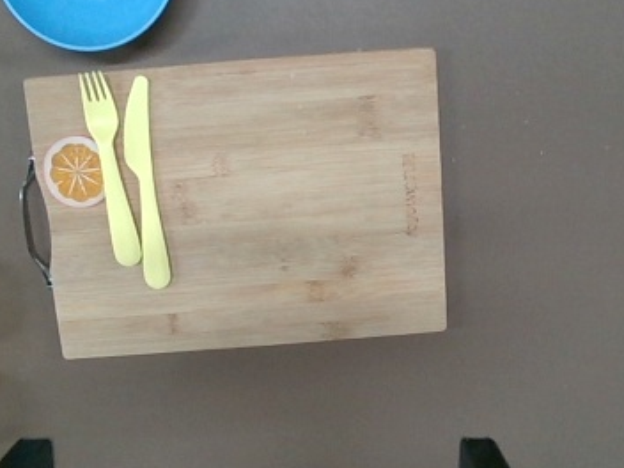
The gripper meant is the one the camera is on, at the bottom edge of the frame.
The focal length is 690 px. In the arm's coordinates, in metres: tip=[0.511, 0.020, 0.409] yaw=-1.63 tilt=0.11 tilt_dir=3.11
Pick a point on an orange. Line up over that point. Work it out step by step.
Orange: pixel (73, 176)
Going straight down, the gripper lands at: (287, 171)
Offset right in the image ≈ -0.171 m
Offset up in the image ≈ 0.001 m
Image right, in the arm's axes = (cos(yaw), sin(yaw)) = (cos(-1.63), sin(-1.63)) = (-0.059, -0.998)
Image up, in the arm's axes = (-sin(yaw), cos(yaw)) = (0.998, -0.059)
Move = offset right * image right + offset up * image up = -0.171 * (-0.059, -0.998) + 0.001 * (0.998, -0.059) = (0.011, 0.171) m
New position = tip + move = (0.511, 0.020) + (0.011, 0.171) = (0.522, 0.191) m
Distance to move = sqrt(0.011^2 + 0.171^2) = 0.171 m
Lined up before moving (within 0.02 m)? 0.171 >= 0.02, so no
